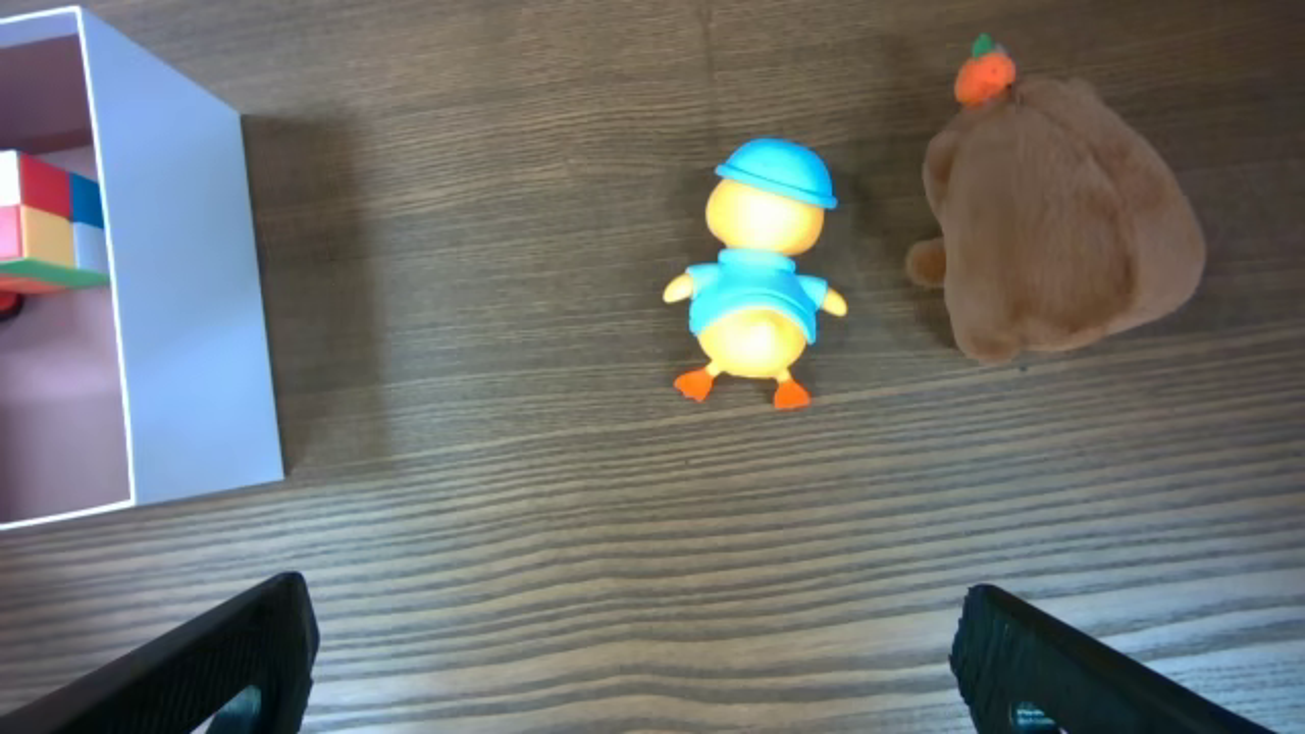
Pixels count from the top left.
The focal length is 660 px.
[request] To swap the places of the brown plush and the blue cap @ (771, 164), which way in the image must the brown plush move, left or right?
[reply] left
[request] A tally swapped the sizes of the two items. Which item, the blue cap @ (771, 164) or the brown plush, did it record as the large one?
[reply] the blue cap
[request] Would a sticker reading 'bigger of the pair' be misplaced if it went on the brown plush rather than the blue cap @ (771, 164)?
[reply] no
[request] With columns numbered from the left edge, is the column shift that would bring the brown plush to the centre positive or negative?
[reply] negative
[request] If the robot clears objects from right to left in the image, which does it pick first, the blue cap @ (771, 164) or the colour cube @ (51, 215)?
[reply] the blue cap
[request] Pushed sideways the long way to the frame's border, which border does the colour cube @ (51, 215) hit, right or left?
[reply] right
